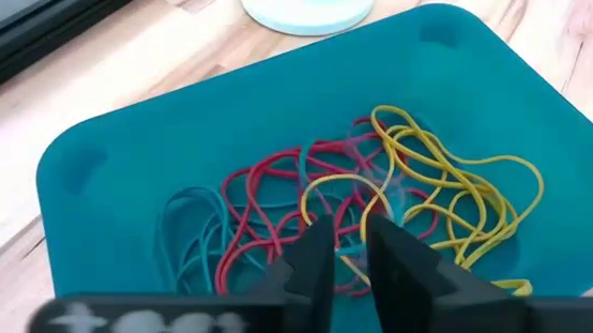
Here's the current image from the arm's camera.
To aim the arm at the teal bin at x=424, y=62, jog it 4.4 cm right and 4.6 cm up.
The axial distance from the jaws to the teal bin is 9.5 cm.
